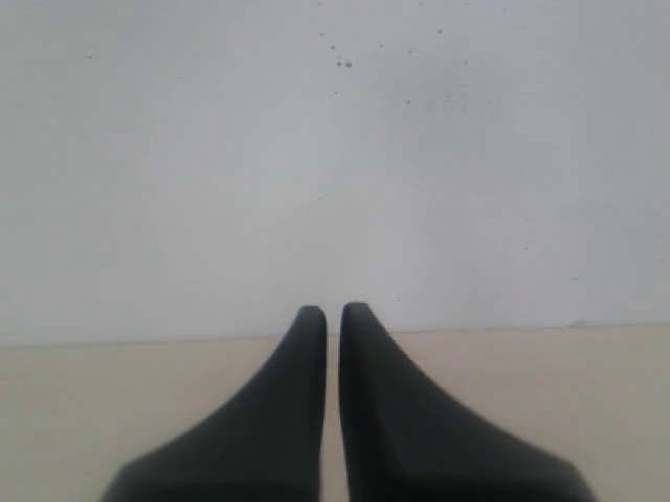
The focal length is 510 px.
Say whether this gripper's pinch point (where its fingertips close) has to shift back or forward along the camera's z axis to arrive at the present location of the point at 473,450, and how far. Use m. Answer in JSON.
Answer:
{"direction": "back", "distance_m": 0.060}

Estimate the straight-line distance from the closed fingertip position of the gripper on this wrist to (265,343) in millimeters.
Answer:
530

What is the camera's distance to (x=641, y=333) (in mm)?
626

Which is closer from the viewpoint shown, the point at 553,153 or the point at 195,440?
the point at 195,440

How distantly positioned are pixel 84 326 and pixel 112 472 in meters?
0.228

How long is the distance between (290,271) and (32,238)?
0.291 metres

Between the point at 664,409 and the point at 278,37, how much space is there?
52.1 centimetres

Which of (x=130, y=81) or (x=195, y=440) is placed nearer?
(x=195, y=440)

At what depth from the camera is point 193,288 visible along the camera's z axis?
616mm

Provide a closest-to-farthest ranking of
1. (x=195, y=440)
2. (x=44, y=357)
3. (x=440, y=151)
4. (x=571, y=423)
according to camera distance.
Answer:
(x=195, y=440), (x=571, y=423), (x=440, y=151), (x=44, y=357)

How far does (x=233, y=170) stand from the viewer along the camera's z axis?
0.562 metres

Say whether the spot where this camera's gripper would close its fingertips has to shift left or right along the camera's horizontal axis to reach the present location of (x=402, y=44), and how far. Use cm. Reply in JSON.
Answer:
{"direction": "right", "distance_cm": 6.8}

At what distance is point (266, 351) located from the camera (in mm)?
615

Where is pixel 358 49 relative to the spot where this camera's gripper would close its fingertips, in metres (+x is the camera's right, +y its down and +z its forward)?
(0.024, -0.210, 0.397)

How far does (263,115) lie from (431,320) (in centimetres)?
31.9

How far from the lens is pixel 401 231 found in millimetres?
593

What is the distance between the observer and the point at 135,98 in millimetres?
531

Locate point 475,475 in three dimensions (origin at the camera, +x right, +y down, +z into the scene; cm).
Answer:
(1.5, 2.5, 5.3)

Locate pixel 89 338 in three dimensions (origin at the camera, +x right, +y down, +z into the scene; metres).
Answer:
(-0.299, 0.136, 0.640)

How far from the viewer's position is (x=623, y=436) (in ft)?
1.544

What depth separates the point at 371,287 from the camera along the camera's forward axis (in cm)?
62.0

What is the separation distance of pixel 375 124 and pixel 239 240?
202 mm

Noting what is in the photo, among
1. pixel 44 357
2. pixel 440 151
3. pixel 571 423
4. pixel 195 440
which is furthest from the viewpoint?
pixel 44 357

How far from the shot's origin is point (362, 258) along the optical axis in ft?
1.986

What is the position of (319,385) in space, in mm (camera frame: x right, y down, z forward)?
(-2, 24, 80)

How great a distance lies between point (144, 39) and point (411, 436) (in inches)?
20.83
